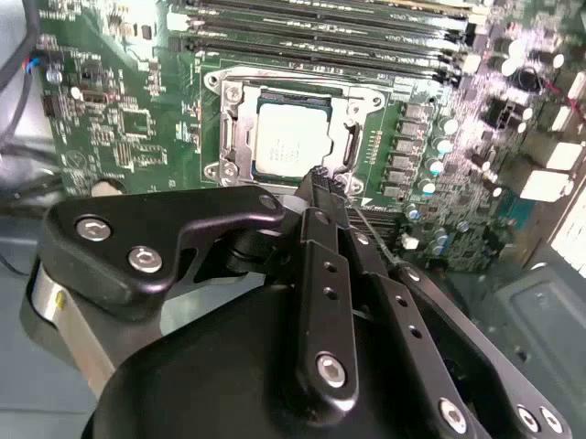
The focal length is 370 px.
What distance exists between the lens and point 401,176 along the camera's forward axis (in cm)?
23.4

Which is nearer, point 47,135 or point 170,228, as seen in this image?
point 170,228

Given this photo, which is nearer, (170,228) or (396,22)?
(170,228)

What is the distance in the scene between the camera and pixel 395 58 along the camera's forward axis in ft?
0.649

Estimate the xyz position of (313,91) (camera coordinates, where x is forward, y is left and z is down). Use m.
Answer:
(0.204, -0.012, -0.071)

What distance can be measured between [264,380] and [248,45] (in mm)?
177

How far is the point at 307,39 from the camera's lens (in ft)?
0.628

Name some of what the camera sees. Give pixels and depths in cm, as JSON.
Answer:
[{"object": "cpu", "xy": [291, 145], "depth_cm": 21.6}]

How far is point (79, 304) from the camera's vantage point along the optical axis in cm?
6.7

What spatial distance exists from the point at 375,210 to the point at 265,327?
0.186 meters

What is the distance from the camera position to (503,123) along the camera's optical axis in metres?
0.216

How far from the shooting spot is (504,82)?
205 mm

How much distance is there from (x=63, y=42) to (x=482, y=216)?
278mm

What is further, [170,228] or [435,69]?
[435,69]

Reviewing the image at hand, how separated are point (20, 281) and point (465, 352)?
291 millimetres

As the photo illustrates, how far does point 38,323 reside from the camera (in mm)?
77

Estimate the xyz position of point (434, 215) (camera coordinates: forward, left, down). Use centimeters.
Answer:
(24.9, -9.8, -0.2)

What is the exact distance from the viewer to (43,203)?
259 mm
